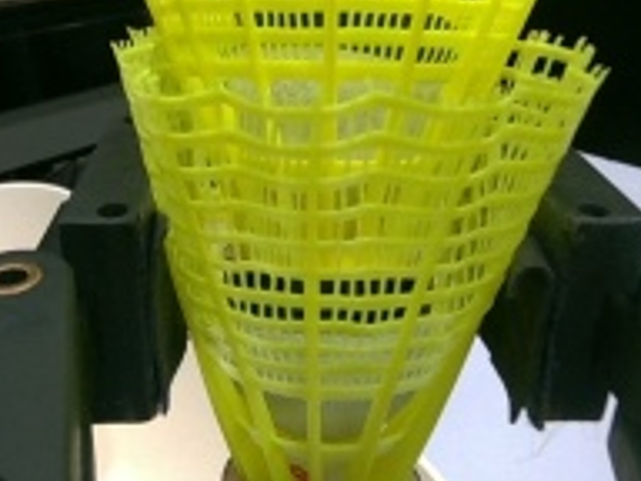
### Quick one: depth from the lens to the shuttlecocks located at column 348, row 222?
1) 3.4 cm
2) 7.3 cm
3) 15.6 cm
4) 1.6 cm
2

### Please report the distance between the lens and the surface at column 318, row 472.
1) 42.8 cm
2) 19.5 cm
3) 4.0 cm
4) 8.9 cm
4

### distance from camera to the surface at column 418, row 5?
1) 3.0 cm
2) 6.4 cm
2

